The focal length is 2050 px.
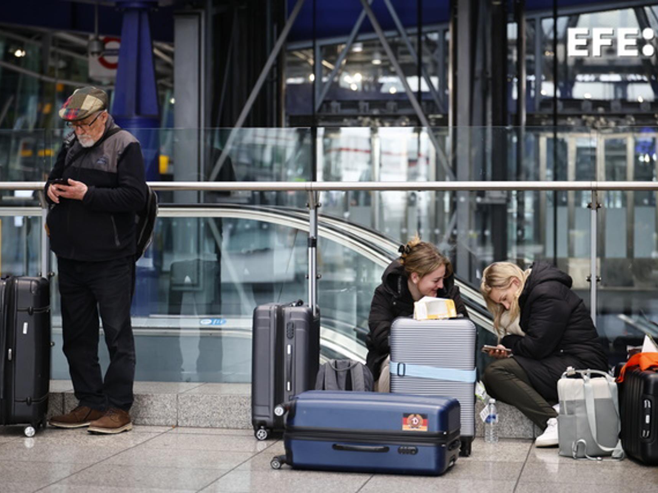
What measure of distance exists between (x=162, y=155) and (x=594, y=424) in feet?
16.3

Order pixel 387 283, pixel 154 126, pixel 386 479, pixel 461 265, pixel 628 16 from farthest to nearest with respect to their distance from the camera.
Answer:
pixel 628 16, pixel 154 126, pixel 461 265, pixel 387 283, pixel 386 479

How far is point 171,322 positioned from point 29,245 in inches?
40.7

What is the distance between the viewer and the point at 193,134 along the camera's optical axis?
1424cm

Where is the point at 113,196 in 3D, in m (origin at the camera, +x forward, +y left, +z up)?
(11.13, 1.17, 0.27)

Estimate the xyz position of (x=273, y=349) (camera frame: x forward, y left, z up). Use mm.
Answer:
(11209, 302, -562)

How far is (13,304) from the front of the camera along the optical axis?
11.4 meters

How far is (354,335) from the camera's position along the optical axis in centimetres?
1318

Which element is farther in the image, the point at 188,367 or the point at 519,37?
the point at 519,37

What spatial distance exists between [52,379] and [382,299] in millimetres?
2521

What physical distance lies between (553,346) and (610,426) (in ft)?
2.35

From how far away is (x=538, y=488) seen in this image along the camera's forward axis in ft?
30.3

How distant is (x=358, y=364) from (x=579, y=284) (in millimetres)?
2515

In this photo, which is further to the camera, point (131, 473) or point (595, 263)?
point (595, 263)

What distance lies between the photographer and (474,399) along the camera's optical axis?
1068 centimetres

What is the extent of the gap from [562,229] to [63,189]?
671 cm

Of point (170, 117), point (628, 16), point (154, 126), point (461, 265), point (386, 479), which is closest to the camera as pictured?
point (386, 479)

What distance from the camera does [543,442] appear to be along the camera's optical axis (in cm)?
1085

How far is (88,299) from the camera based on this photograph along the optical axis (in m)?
11.6

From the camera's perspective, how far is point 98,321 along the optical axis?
465 inches

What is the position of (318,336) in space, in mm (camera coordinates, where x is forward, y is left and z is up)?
(11531, 60, -504)

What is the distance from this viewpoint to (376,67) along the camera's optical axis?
107 ft

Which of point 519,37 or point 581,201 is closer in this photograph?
point 581,201
